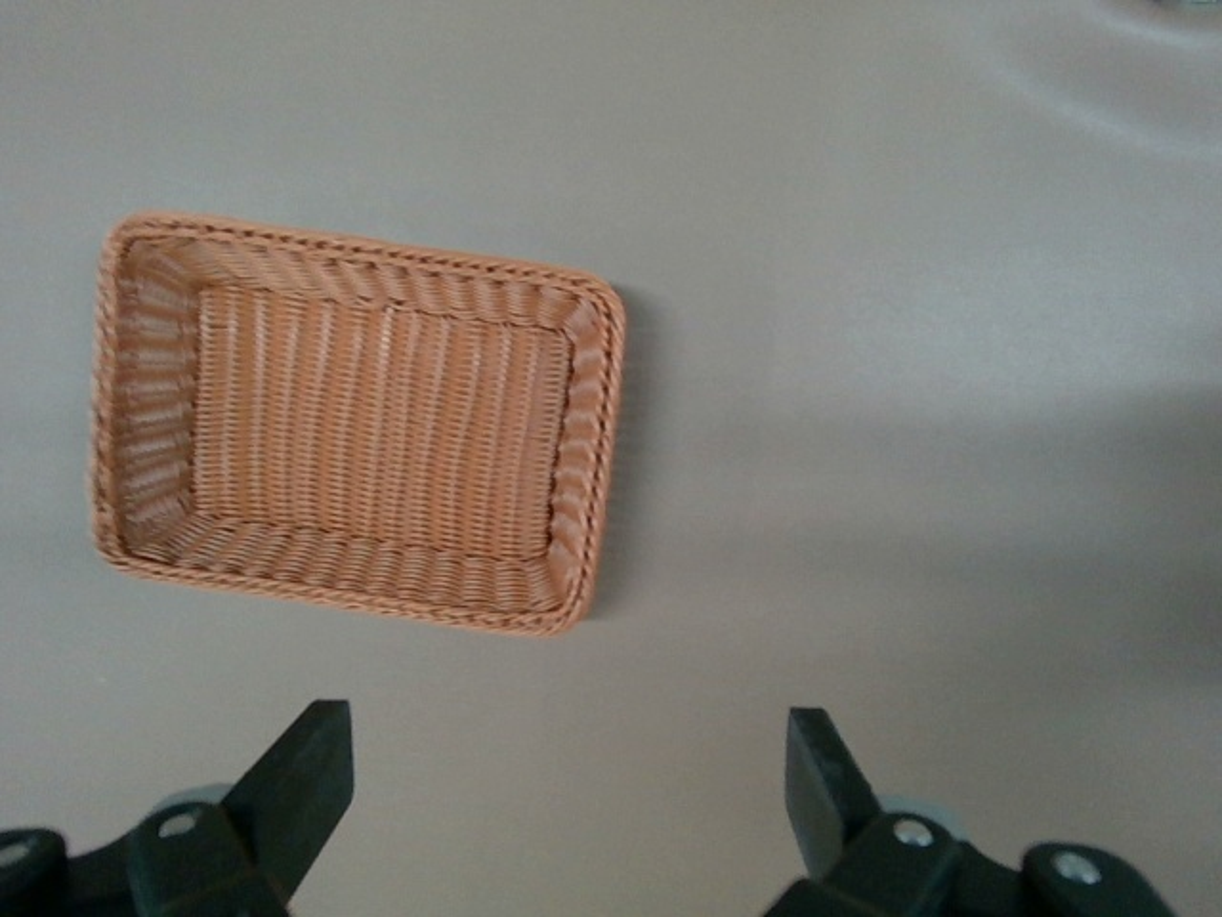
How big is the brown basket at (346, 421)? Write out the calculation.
Actual size ≈ 34.6 cm
Opposite edges: (96, 386), (610, 461)
Apparent size = √((610 − 96)² + (461 − 386)²) = 519 px
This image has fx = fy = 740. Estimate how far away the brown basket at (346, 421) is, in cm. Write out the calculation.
Distance from the camera = focal length × actual size / apparent size = 740 × 34.6 / 519 = 49.3 cm
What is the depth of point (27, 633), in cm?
56.9
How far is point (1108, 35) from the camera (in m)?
0.519
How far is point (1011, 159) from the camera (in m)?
0.528
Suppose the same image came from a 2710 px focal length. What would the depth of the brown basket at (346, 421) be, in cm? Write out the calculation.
Distance from the camera = focal length × actual size / apparent size = 2710 × 34.6 / 519 = 180.7 cm
